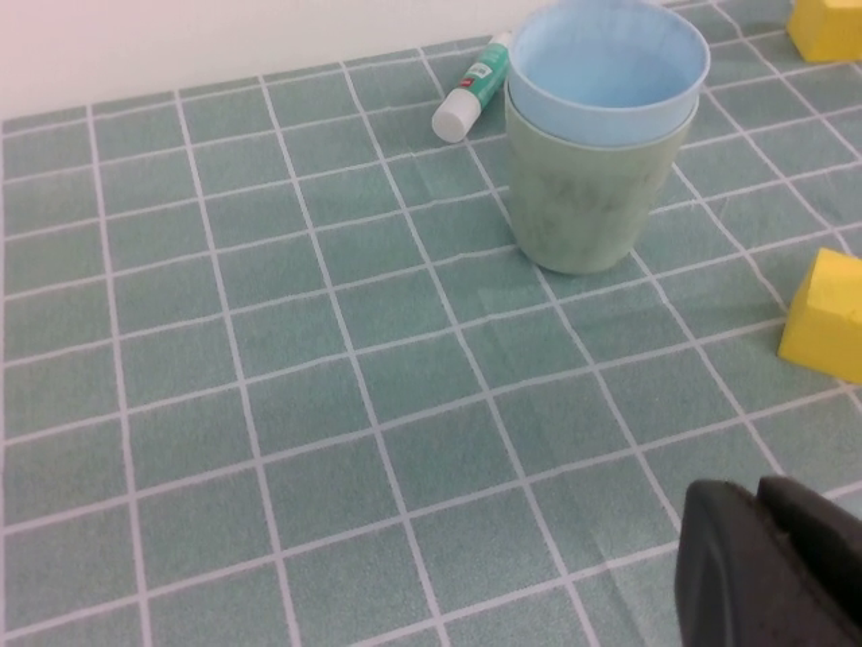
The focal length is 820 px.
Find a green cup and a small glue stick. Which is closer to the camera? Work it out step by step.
Green cup: pixel (582, 198), depth ≈ 33.8 cm
Small glue stick: pixel (459, 111), depth ≈ 44.5 cm
Compare the depths: 33.8 < 44.5
Closer: green cup
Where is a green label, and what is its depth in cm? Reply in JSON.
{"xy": [486, 74], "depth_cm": 46.6}
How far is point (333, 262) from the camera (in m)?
0.397
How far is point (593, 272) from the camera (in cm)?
38.6
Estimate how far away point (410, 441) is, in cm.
33.1
